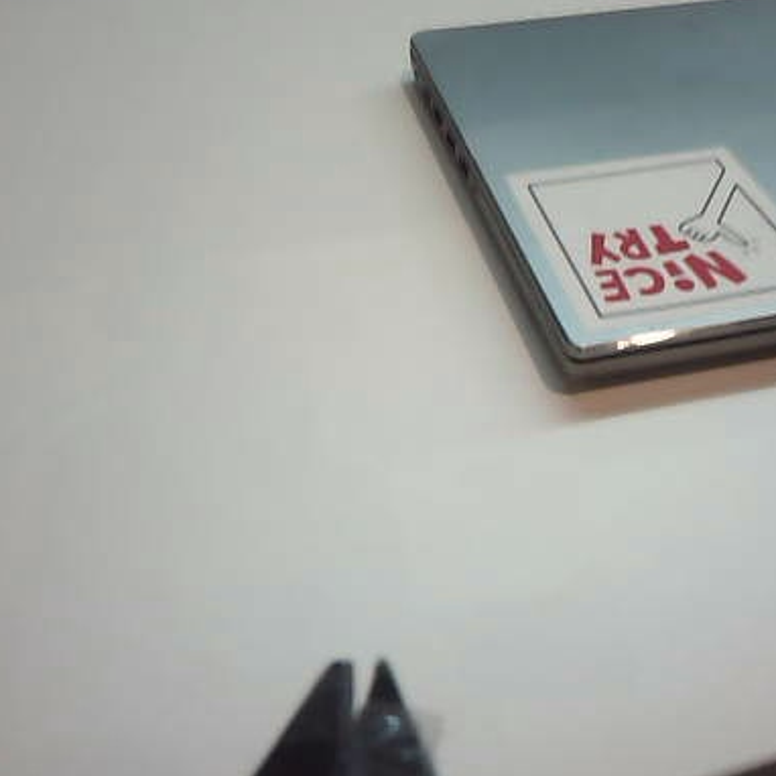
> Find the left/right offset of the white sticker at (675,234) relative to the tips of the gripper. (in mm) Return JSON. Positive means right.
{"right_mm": 85}
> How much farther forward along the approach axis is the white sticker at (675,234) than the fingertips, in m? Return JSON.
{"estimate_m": 0.232}
